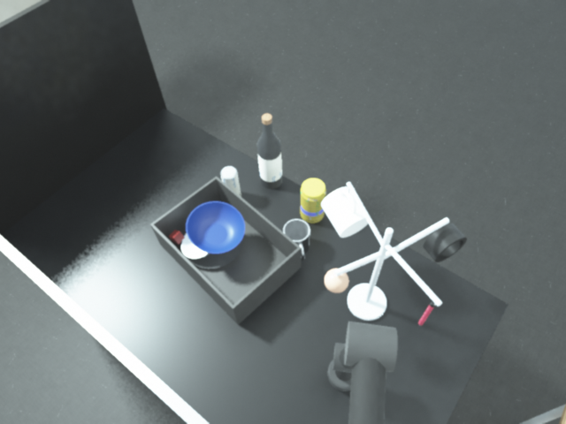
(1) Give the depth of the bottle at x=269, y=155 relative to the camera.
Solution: 4.6 ft.
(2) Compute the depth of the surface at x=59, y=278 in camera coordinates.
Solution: 4.5 ft.
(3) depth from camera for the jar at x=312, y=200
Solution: 4.4 ft.
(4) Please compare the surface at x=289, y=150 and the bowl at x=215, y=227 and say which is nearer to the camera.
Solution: The bowl at x=215, y=227.
